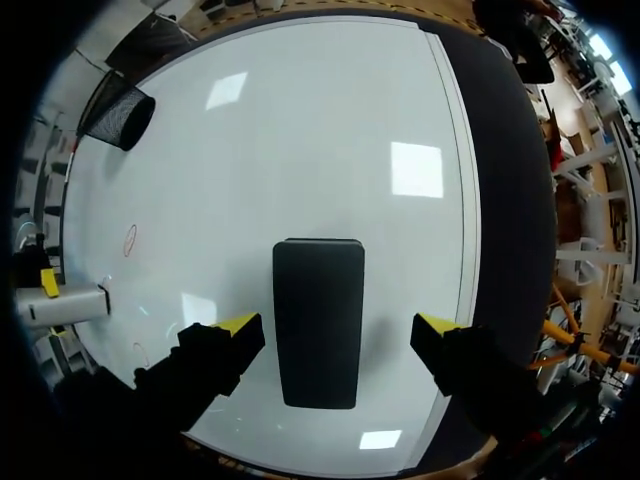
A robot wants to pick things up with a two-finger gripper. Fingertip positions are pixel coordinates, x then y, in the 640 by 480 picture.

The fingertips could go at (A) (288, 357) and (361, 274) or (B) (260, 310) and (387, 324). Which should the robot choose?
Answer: B

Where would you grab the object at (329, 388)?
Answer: [[264, 313], [382, 324]]

